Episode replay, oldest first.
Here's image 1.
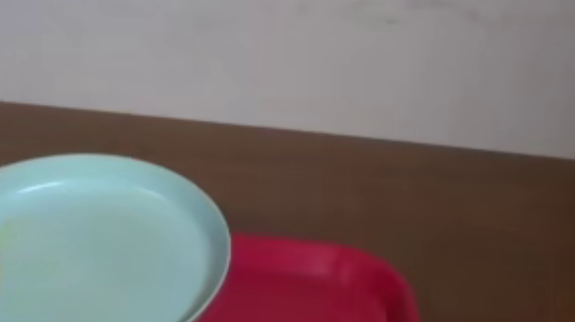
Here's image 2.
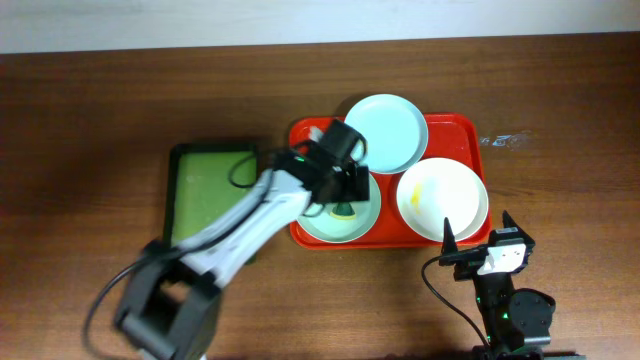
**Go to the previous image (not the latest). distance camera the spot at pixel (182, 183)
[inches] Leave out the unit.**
16.9

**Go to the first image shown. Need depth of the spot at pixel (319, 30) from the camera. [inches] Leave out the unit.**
23.1

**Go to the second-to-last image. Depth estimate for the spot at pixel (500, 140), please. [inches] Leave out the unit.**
24.9

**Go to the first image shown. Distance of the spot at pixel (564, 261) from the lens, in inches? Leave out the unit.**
18.5

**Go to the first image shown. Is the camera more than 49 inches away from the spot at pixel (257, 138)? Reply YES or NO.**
NO.

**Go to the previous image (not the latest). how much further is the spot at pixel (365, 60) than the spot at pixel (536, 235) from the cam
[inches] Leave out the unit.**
4.0

